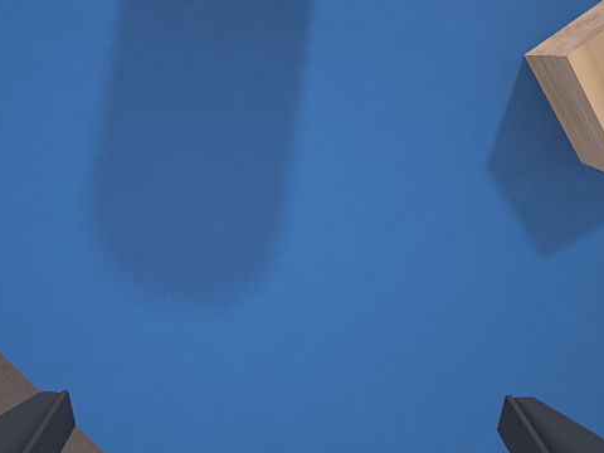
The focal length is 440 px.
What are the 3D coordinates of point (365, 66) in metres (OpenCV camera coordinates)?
(0.025, -0.065, 0.178)

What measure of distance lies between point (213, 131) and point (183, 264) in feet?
0.221

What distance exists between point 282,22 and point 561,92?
109mm

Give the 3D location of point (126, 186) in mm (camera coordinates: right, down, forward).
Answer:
(-81, -18, 195)

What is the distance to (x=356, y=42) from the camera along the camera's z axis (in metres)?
0.175

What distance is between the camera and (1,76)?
6.92 inches

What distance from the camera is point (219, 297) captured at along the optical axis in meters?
0.217

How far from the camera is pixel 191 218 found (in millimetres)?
201

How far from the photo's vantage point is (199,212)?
200mm

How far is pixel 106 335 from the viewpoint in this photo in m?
0.225

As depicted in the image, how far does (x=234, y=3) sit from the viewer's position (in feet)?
0.553

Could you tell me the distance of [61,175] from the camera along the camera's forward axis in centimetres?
19.2

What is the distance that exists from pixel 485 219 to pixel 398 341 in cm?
7.5

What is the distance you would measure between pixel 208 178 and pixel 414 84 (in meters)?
0.096

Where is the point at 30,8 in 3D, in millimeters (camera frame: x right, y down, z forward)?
(-108, -87, 167)

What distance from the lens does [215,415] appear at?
0.246 meters

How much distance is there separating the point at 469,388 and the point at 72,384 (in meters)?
0.219
